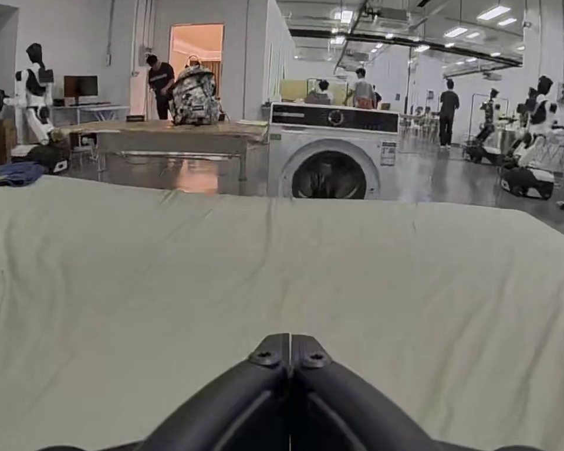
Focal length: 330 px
Determine whether the spot at pixel (401, 343) or the spot at pixel (253, 2) is closer to the camera.
That would be the spot at pixel (401, 343).
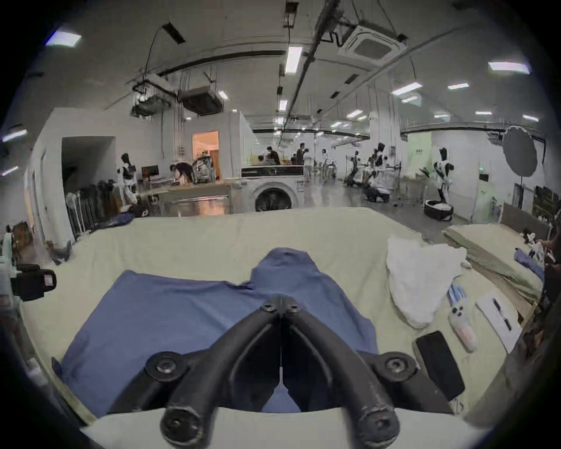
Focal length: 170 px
Determine whether the spot at pixel (296, 297) or the spot at pixel (398, 338) is closer to the camera.
That would be the spot at pixel (398, 338).
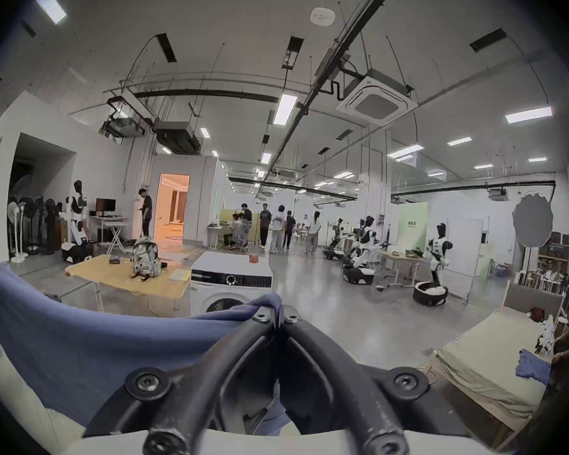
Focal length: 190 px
Determine whether the spot at pixel (318, 311) or the spot at pixel (424, 244) is closer to the camera.
That would be the spot at pixel (318, 311).
